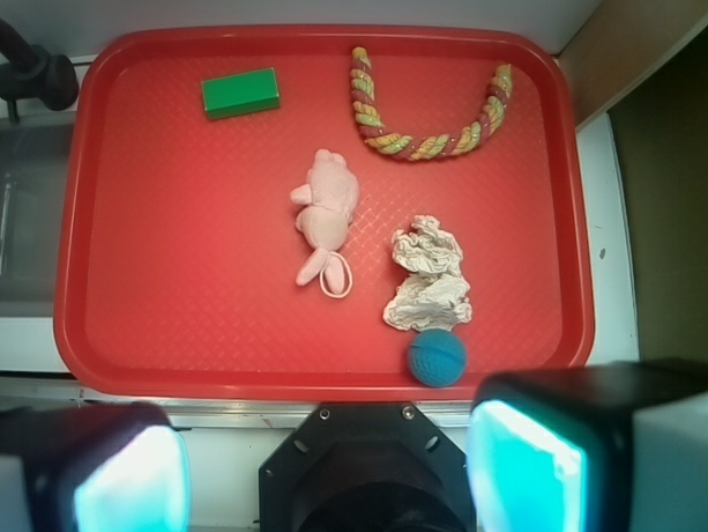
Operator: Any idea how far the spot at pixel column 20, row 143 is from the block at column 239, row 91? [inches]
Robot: approximately 7.7 inches
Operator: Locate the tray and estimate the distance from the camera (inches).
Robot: column 155, row 281, 11.1 inches
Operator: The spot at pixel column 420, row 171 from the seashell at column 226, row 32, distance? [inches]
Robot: No seashell in view, so I can't say.
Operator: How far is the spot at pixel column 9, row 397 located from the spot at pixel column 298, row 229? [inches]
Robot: approximately 10.4 inches
